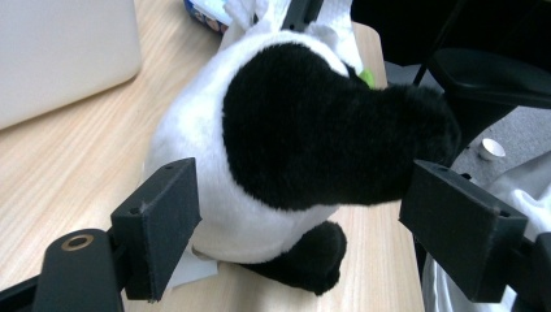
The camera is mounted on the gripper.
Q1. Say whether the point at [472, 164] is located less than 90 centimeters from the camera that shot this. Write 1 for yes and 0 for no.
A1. 0

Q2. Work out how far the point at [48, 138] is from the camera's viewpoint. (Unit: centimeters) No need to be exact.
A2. Around 23 centimeters.

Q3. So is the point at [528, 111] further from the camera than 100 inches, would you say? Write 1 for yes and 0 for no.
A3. 0

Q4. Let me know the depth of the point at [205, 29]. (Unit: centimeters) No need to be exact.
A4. The depth is 37 centimeters.

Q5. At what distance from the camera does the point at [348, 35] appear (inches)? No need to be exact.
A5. Roughly 6 inches.

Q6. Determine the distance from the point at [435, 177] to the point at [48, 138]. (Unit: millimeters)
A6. About 280 millimeters.

